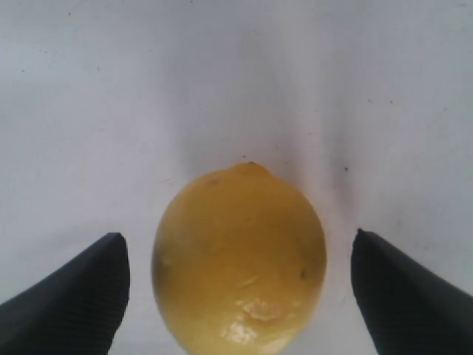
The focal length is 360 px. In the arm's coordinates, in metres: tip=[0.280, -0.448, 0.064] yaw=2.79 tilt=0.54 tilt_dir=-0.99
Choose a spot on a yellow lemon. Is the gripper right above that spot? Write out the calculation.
Yellow lemon: pixel (241, 259)
Spot straight below the gripper: (240, 258)
Gap right in the image ~ 0.012 m
Gap up in the image ~ 0.009 m
Image right, in the arm's axes = (cos(yaw), sin(yaw)) = (cos(2.79), sin(2.79)) = (-0.939, 0.344)
Image up, in the arm's axes = (-sin(yaw), cos(yaw)) = (-0.344, -0.939)
Move = gap right * image right + gap up * image up = 0.012 * (-0.939, 0.344) + 0.009 * (-0.344, -0.939) = (-0.014, -0.004) m
Target = tip + move = (0.280, -0.448) + (-0.014, -0.004) = (0.266, -0.452) m
Distance to move = sqrt((-0.014)**2 + (-0.004)**2) = 0.015 m
Lined up (within 0.02 m)? 0.015 < 0.02, so yes
